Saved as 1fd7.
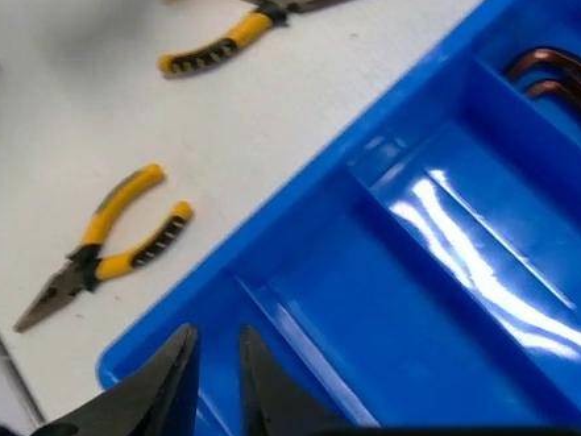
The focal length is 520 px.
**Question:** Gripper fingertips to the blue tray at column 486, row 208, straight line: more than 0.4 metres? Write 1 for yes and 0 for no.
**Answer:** 0

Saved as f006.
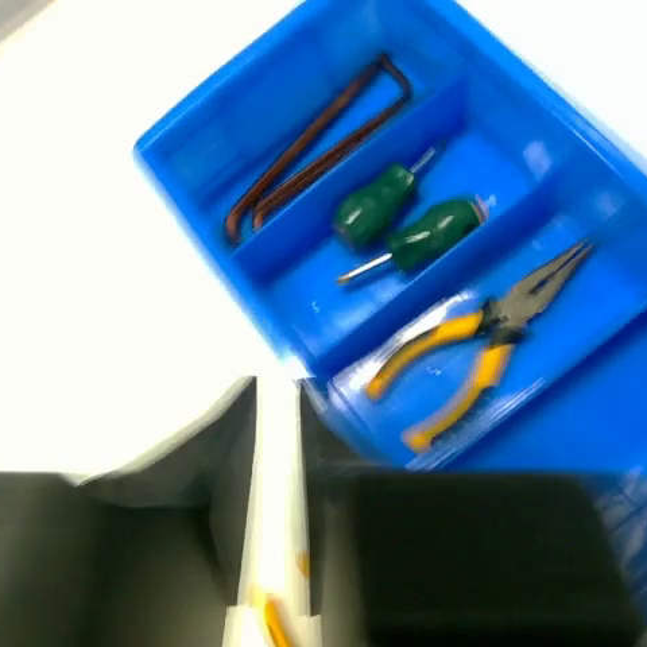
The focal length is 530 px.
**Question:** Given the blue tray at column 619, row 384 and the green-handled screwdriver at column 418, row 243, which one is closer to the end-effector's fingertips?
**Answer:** green-handled screwdriver

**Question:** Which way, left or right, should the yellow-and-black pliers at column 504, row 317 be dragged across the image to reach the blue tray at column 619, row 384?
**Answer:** right

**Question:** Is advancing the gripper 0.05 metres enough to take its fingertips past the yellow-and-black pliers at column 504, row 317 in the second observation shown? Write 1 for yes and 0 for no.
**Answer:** 0

